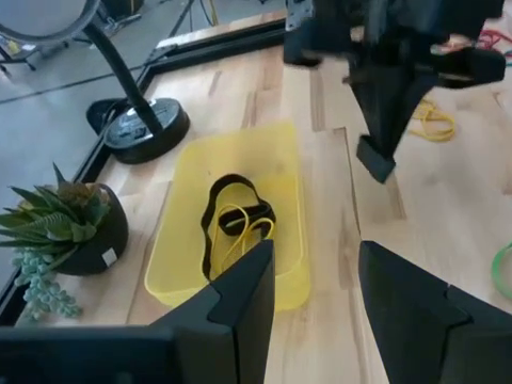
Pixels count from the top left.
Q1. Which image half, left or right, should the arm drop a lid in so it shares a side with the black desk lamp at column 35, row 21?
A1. left

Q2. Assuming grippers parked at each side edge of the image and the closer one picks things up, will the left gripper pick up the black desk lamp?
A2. yes

